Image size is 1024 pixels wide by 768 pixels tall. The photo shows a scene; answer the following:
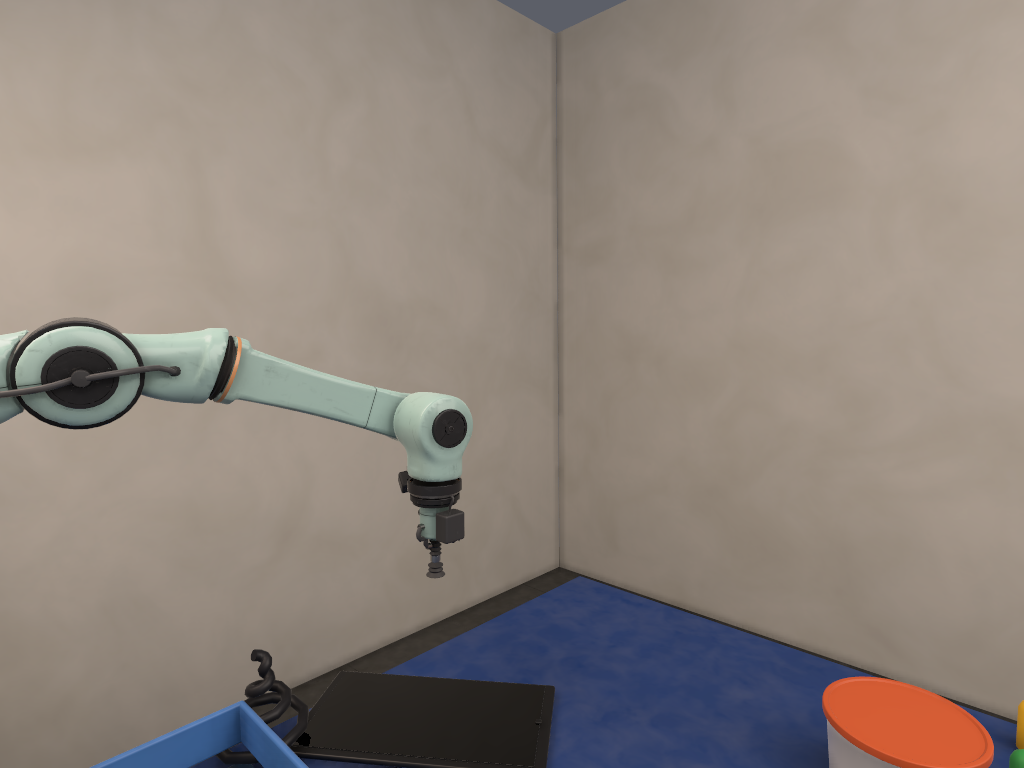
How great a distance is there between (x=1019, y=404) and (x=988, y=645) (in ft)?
2.64

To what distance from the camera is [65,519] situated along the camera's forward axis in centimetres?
163.0

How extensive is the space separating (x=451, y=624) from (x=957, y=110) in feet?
8.80

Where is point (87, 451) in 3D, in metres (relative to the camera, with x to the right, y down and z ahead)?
(-1.195, 0.190, 1.659)

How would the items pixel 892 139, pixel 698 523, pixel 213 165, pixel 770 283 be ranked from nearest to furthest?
1. pixel 213 165
2. pixel 892 139
3. pixel 770 283
4. pixel 698 523

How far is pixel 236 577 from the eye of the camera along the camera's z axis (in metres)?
1.97

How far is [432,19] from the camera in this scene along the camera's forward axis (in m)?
2.44

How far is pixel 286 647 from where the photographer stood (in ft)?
6.93

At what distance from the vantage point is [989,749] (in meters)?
0.59

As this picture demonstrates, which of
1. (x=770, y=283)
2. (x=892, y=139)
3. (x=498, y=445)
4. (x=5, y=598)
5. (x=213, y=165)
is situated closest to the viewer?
(x=5, y=598)

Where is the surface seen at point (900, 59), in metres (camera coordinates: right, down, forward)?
(1.323, -1.105, 2.006)

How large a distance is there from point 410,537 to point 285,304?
3.560ft

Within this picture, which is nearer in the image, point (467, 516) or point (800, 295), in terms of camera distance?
point (800, 295)

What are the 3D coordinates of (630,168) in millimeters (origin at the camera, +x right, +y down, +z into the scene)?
(555, -1009, 2757)

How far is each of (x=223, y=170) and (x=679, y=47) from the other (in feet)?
6.36

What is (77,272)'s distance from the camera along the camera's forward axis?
5.326 feet

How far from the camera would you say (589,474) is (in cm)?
304.4

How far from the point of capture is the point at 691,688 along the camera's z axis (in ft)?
2.81

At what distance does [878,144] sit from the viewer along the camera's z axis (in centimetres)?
206.7

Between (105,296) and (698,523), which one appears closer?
(105,296)

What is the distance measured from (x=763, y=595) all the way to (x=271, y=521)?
1970 mm

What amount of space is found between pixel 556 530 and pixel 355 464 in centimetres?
133.8

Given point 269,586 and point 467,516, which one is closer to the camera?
point 269,586
